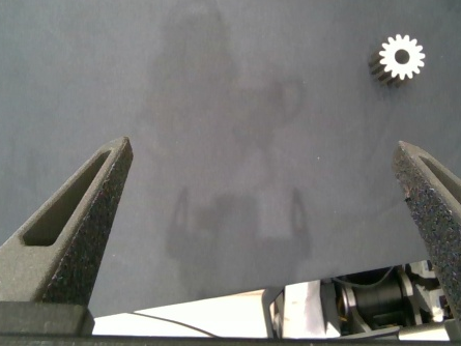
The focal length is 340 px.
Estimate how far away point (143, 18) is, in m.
0.336
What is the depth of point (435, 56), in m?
0.340
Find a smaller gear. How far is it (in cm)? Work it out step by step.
Position in the image: (396, 62)
Opposite edges: (382, 45), (413, 76)
Size in the image = √((413 − 382)² + (76 − 45)²) = 44 px
True size ≈ 4.1 cm
Distance = focal length × true size / size in the image = 340 × 4.1 / 44 = 31.7 cm
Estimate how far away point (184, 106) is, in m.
0.330
